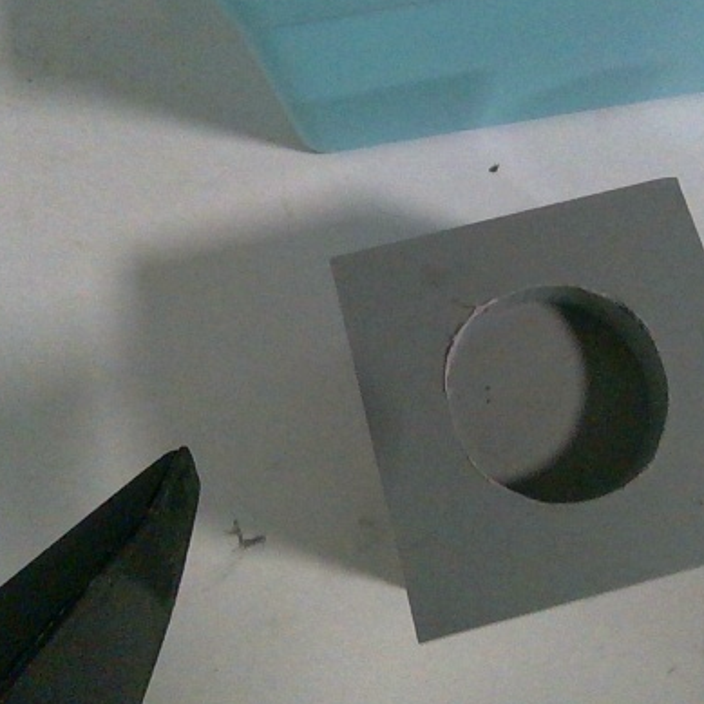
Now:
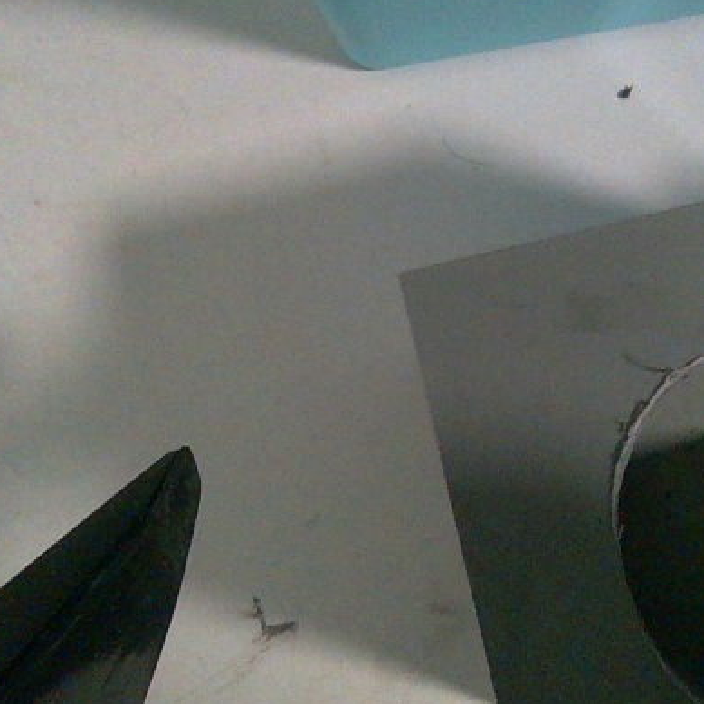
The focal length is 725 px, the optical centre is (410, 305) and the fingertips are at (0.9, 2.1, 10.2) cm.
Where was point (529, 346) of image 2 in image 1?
[401, 297]
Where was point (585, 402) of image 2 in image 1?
[431, 325]
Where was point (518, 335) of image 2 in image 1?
[396, 291]
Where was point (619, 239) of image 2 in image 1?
[452, 238]
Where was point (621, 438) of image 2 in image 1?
[450, 343]
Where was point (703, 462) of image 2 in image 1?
[506, 366]
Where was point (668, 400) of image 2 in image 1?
[478, 325]
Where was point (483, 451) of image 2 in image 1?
[375, 355]
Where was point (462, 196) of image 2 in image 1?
[384, 237]
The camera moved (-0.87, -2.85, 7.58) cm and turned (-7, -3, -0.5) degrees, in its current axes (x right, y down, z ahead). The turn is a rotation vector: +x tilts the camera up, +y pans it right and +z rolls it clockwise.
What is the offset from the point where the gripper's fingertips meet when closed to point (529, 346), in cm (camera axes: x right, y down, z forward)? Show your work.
Same point in image 1: (401, 297)
Lens distortion: small
Corrected for the turn = (401, 297) rotated by (7, 3, 0.5) degrees = (440, 208)
Disparity in y = 208 - 346 = -138 px
Pixels from centre = 208 - 305 = -97 px
Depth = (focal length * move down - pixels from centre * move ahead) / disparity = (725 * (-2.85) - (-97) * 7.58) / (-138) = (-2066.25 - (-735.26)) / (-138) = -1330.99 / (-138) = 9.6 cm
Right of the camera = (x - centre x) * depth / focal length = (529 - 410) * 9.6 / 725 = 1.6 cm
Down from the camera = (y - centre y) * depth / focal length = (346 - 305) * 9.6 / 725 = 0.5 cm
From the fingertips = (right, down, depth) - fingertips = (1.6, 0.5, 9.6) - (0.9, 2.1, 10.2) = (0.7, -1.6, -0.6) cm
Would the fingertips close on that exact spot? maybe
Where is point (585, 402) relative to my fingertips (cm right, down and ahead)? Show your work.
Same point in image 1: (431, 325)
Lens distortion: small
Corrected for the turn = (431, 325) rotated by (7, 3, 0.5) degrees = (470, 236)
Disparity in y = 236 - 402 = -166 px
Pixels from centre = 236 - 305 = -69 px
Depth = (focal length * move down - pixels from centre * move ahead) / disparity = (725 * (-2.85) - (-69) * 7.58) / (-166) = (-2066.25 - (-523.02)) / (-166) = -1543.23 / (-166) = 9.3 cm
Right of the camera = (x - centre x) * depth / focal length = (585 - 410) * 9.3 / 725 = 2.2 cm
Down from the camera = (y - centre y) * depth / focal length = (402 - 305) * 9.3 / 725 = 1.2 cm
From the fingertips = (right, down, depth) - fingertips = (2.2, 1.2, 9.3) - (0.9, 2.1, 10.2) = (1.3, -0.9, -0.9) cm
Would the fingertips close on that exact spot? maybe
